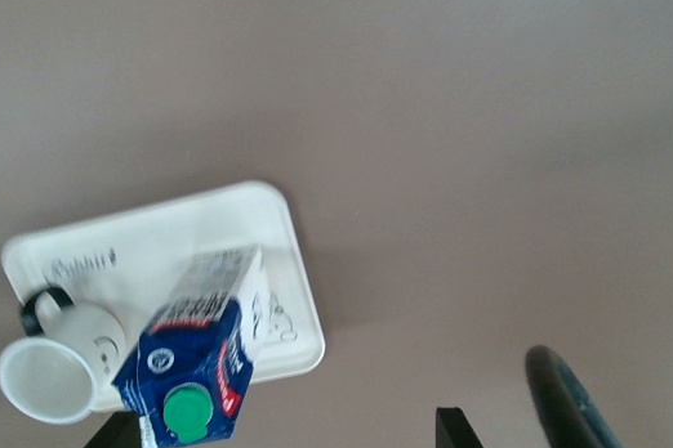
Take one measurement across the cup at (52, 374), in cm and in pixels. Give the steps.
Actual size ~ 12.0 cm
Edge pixels: (33, 417), (86, 303)
Size in pixels = sqrt((86 - 33)**2 + (417 - 303)**2) = 126 px
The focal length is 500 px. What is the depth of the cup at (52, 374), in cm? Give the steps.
Distance from the camera = focal length * actual size / size in pixels = 500 * 12.0 / 126 = 47.6 cm
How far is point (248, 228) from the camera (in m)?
0.505
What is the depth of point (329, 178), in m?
0.489
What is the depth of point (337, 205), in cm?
49.9
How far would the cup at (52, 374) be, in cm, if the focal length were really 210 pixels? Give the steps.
Distance from the camera = focal length * actual size / size in pixels = 210 * 12.0 / 126 = 20.0 cm
